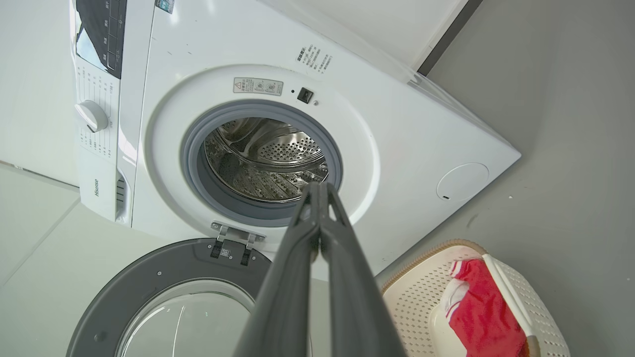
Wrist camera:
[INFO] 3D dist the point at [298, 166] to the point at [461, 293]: 66.2 centimetres
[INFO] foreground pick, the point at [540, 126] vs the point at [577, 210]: the point at [577, 210]
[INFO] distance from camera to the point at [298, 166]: 96.5 centimetres
